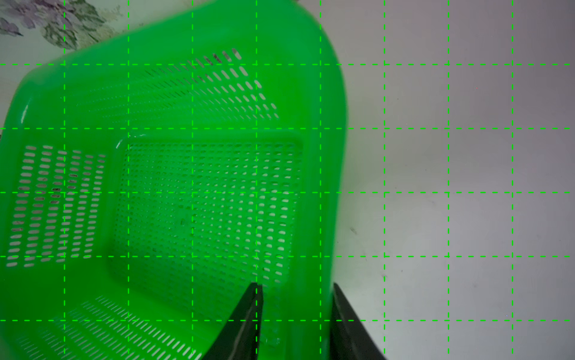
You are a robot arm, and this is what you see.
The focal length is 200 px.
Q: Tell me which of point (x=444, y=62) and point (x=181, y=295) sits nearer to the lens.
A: point (x=444, y=62)
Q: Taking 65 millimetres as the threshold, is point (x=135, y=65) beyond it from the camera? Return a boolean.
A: true
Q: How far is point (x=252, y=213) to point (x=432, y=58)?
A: 185 millimetres
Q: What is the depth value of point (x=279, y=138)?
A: 185 millimetres
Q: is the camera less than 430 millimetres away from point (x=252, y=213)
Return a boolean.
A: true
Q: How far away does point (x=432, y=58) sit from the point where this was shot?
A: 146 millimetres
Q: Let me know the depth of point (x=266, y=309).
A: 178 millimetres
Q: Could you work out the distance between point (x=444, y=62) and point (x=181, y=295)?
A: 313 millimetres
